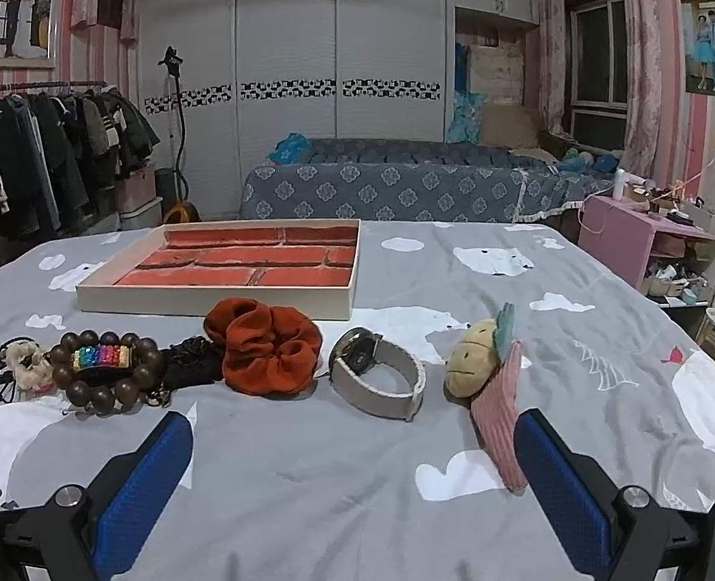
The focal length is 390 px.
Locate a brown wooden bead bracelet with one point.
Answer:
(107,372)

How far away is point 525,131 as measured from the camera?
3.420 meters

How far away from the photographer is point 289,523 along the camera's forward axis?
17.6cm

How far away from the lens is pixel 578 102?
2924 millimetres

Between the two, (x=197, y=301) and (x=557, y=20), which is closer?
(x=197, y=301)

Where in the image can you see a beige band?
(379, 375)

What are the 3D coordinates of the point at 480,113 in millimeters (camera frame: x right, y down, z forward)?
(1197, -1733, 3407)

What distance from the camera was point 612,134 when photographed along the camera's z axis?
248.2cm

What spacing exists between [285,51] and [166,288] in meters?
3.517

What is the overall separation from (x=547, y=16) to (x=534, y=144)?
133.4cm

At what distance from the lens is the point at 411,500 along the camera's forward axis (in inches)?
7.48

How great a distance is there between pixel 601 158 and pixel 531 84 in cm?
137.4

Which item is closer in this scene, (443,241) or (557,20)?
(443,241)

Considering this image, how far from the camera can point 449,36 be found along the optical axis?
3.066m

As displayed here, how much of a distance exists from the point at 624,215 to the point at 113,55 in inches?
158.62

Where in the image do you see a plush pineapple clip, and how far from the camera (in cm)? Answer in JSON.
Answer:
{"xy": [483, 372], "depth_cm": 24.7}

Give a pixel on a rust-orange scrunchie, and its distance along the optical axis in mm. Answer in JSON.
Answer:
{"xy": [265, 356], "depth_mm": 279}

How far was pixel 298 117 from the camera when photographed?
11.029 ft

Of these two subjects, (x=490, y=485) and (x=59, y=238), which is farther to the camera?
(x=59, y=238)

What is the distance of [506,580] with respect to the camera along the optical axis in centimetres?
14.0

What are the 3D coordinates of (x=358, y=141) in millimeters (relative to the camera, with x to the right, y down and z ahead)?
(15, -1329, 3322)
